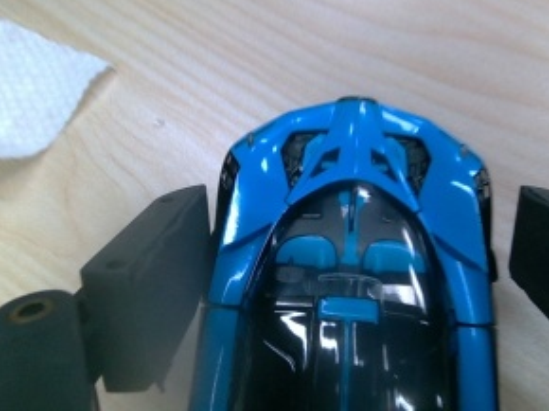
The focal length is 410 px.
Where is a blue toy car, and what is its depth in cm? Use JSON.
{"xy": [349, 321], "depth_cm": 7.0}
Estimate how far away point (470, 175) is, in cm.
8.3
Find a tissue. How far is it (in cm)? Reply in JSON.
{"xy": [6, 78], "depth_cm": 14.9}
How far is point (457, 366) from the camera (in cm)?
7.0
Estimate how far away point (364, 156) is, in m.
0.084
